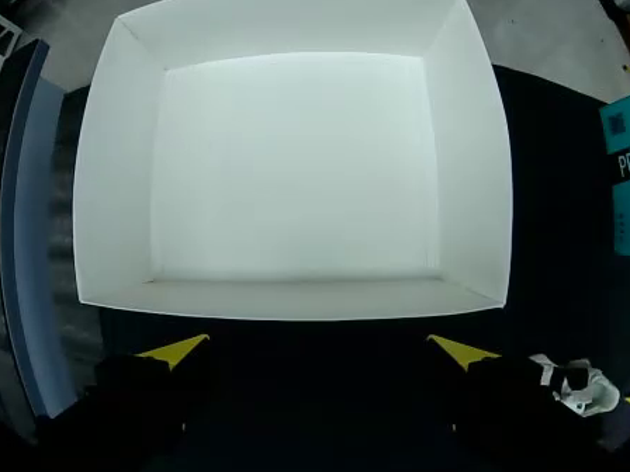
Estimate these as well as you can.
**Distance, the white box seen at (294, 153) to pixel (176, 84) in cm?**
20.3cm.

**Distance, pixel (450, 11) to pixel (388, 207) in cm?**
24.8cm.

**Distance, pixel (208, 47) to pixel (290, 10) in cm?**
12.1cm.

